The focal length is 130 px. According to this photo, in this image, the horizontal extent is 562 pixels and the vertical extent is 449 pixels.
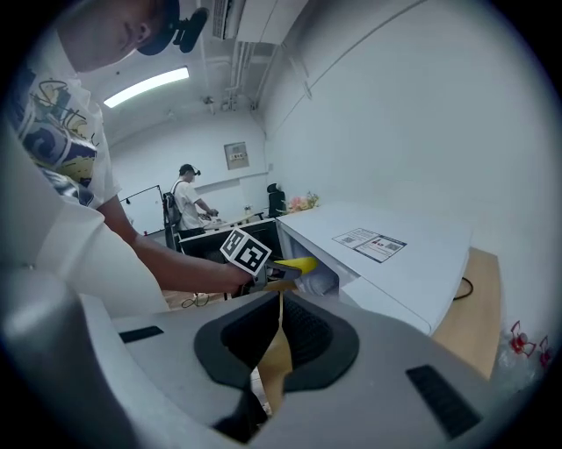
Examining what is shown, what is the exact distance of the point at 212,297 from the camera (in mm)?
1420

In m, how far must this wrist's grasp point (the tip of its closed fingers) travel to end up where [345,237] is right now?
0.167

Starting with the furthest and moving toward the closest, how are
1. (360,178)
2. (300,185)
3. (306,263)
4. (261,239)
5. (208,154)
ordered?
1. (208,154)
2. (300,185)
3. (360,178)
4. (261,239)
5. (306,263)

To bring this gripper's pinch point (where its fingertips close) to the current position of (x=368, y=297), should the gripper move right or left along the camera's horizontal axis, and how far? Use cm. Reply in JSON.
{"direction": "right", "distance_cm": 8.4}

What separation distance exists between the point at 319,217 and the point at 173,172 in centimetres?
317.8

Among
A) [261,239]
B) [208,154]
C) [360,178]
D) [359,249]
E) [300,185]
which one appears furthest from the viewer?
[208,154]

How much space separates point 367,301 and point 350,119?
1198mm

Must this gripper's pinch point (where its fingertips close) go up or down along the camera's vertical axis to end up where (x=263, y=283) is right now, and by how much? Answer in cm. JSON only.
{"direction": "down", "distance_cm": 7.6}

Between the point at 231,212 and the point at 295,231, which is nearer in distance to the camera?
the point at 295,231

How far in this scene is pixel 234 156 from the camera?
8.546 ft

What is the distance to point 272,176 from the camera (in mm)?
2819

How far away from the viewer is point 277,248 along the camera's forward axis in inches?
17.98

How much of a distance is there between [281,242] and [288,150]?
1878mm

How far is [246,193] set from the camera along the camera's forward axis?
2902 mm

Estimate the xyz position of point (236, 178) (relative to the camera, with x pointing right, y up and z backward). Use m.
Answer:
(-0.990, 1.028, -2.742)

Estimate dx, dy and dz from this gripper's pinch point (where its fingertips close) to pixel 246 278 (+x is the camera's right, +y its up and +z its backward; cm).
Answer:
(-7.1, -6.5, -17.0)

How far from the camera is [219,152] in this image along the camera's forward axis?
2471 millimetres

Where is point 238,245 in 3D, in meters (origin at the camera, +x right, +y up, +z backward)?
(-0.083, -0.038, -0.246)

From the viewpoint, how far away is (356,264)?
0.472ft

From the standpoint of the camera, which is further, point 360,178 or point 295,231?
point 360,178

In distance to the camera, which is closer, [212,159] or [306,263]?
[306,263]

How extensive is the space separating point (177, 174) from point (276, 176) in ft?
6.873

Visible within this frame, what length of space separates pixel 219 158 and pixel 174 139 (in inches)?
42.85

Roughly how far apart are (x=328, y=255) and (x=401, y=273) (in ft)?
0.321

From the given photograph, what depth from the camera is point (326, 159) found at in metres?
1.208

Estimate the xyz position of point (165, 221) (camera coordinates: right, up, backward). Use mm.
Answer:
(-1392, 45, -1292)

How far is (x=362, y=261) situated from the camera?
14.6cm
